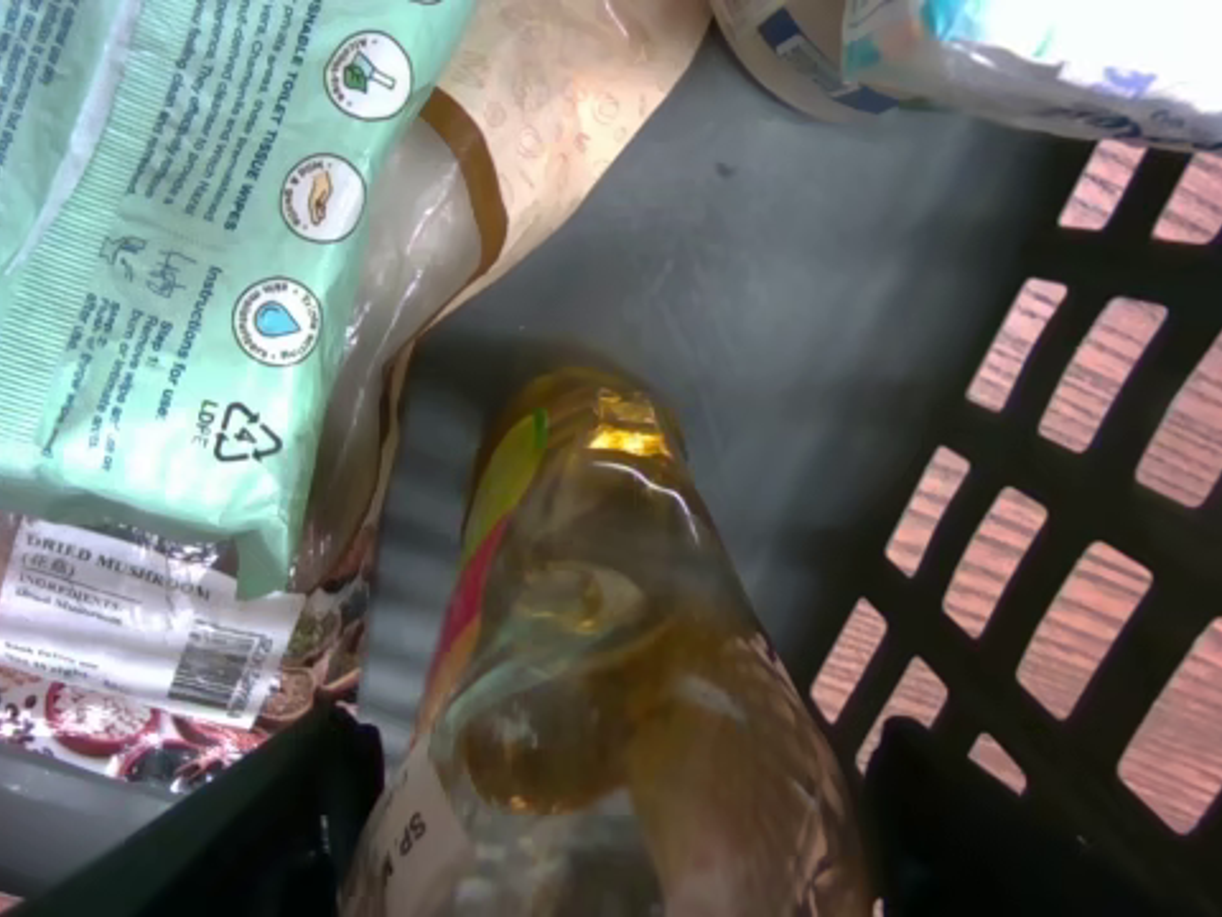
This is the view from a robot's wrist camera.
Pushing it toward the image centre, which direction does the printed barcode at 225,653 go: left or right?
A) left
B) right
B)
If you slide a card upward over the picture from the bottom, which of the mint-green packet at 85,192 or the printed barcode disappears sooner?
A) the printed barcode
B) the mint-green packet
A)
